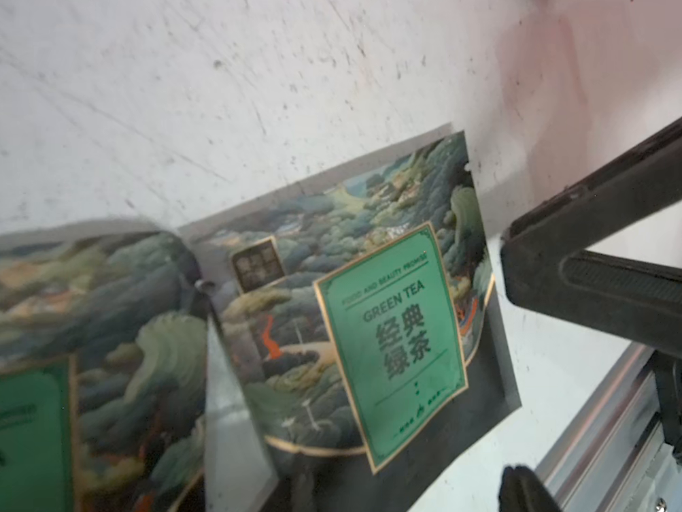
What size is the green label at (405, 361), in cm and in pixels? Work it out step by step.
Actual size: about 4.9 cm
Edge pixels: (372, 253), (424, 423)
Size in pixels = sqrt((424 - 372)^2 + (423 - 253)^2) = 178 px
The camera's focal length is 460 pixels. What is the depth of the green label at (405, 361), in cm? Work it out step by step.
Depth = focal length * actual size / size in pixels = 460 * 4.9 / 178 = 12.7 cm
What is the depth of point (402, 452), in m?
0.124
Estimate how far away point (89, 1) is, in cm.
7.7
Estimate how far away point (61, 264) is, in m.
0.071
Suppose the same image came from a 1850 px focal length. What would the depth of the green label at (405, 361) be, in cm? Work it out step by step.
Depth = focal length * actual size / size in pixels = 1850 * 4.9 / 178 = 50.9 cm
